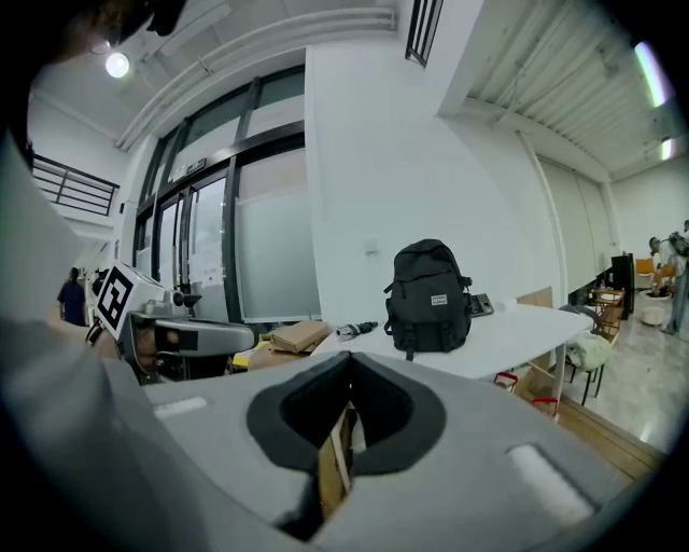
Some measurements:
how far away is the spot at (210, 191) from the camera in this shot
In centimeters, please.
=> 144.1
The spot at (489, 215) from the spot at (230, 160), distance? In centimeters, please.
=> 251.1
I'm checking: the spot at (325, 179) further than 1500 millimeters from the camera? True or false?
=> false
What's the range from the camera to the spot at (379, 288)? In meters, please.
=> 0.998
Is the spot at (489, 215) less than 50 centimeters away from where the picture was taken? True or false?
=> false
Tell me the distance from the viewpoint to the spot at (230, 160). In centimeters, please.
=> 135.1
